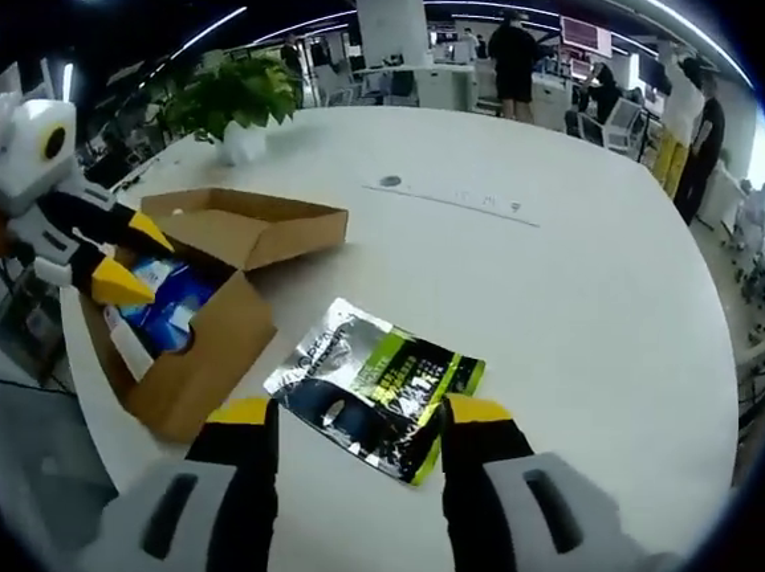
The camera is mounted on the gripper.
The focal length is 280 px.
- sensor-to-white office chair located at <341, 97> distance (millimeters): 2583
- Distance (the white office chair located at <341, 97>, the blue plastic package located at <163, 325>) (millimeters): 3100
